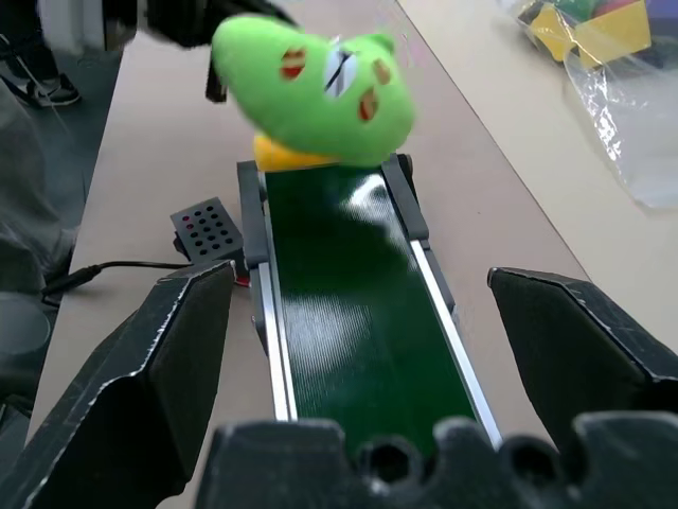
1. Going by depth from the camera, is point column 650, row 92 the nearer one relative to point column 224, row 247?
no
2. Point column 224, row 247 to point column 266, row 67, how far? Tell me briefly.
Roughly 13.5 centimetres in a straight line.
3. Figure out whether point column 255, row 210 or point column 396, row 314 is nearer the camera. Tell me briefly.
That's point column 396, row 314.
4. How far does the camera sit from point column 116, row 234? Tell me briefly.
Estimated at 33.3 centimetres.
